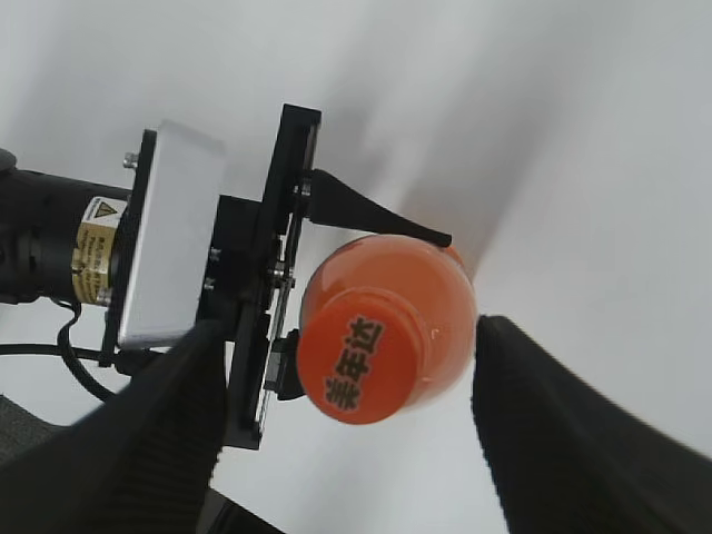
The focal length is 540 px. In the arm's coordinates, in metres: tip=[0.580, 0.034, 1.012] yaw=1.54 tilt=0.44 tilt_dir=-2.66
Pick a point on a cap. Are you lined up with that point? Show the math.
Cap: at (358, 363)
Spot straight below the gripper: (357, 355)
Gap right in the picture ≈ 0.000 m
Gap up in the picture ≈ -0.001 m
Picture right, in the arm's axes = (cos(yaw), sin(yaw)) = (cos(1.54), sin(1.54)) = (0.031, 1.000)
Picture up, in the arm's axes = (-sin(yaw), cos(yaw)) = (-1.000, 0.031)
Move = gap right × picture right + gap up × picture up = 0.000 × (0.031, 1.000) + (-0.001) × (-1.000, 0.031) = (0.001, 0.000) m
Target = tip + move = (0.580, 0.034) + (0.001, 0.000) = (0.581, 0.034) m
Length of the move = √(0.001² + 0.000²) = 0.001 m
Lined up (within 0.02 m)? 0.001 < 0.02, so yes
